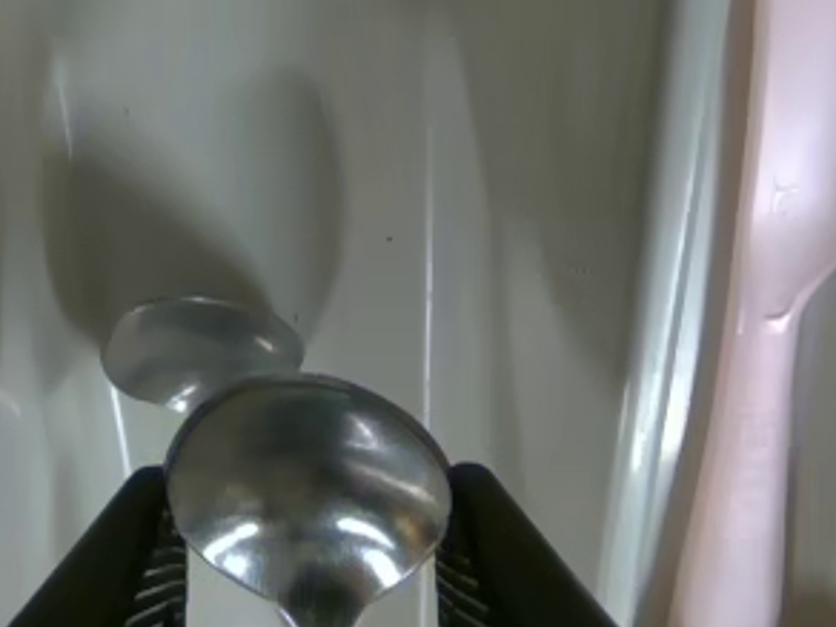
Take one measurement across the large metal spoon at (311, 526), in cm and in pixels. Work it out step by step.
True span ≈ 2.2 cm
Endpoints: (240, 582), (427, 436)
Span in pixels = √((427 - 240)² + (582 - 436)²) = 237 px
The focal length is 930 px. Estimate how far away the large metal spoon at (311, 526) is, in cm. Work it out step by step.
Depth = focal length × true span / span in pixels = 930 × 2.2 / 237 = 8.6 cm
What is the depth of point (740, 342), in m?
0.152
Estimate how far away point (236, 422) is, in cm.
8.8
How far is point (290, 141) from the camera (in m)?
0.132
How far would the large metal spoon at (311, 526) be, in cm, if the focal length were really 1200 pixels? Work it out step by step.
Depth = focal length × true span / span in pixels = 1200 × 2.2 / 237 = 11.1 cm
